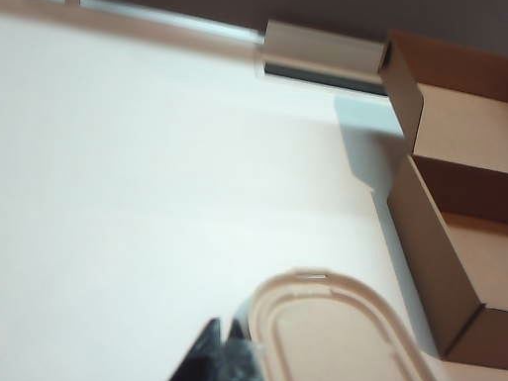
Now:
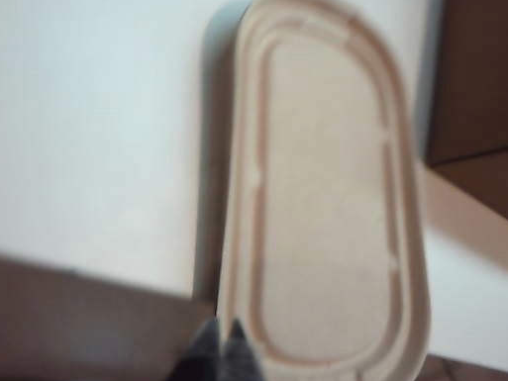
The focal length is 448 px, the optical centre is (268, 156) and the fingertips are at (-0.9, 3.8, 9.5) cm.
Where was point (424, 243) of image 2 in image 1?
out of view
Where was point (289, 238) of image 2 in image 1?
out of view
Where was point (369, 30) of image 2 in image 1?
[341, 278]
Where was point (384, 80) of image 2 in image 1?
[372, 307]
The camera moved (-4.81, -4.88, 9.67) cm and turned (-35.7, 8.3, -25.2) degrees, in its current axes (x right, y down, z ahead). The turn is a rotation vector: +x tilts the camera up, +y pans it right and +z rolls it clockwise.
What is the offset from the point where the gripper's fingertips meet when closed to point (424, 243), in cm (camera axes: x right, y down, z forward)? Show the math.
Match in image 1: out of view, so can't triangulate
Estimated depth ~ 24.4 cm
Right of the camera = (x - centre x) * depth / focal length = (424 - 268) * 24.4 / 448 = 8.5 cm
Down from the camera = (y - centre y) * depth / focal length = (243 - 156) * 24.4 / 448 = 4.7 cm
From the fingertips = (right, down, depth) - fingertips = (8.5, 4.7, 24.4) - (-0.9, 3.8, 9.5) = (9.4, 0.9, 14.9) cm
Between the fingers? no
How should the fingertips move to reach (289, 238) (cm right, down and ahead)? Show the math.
Match in image 1: out of view, so can't triangulate
Estimated depth ~ 20.2 cm
Right of the camera = (x - centre x) * depth / focal length = (289 - 268) * 20.2 / 448 = 0.9 cm
Down from the camera = (y - centre y) * depth / focal length = (238 - 156) * 20.2 / 448 = 3.7 cm
From the fingertips = (right, down, depth) - fingertips = (0.9, 3.7, 20.2) - (-0.9, 3.8, 9.5) = (1.8, -0.1, 10.7) cm
Between the fingers? no
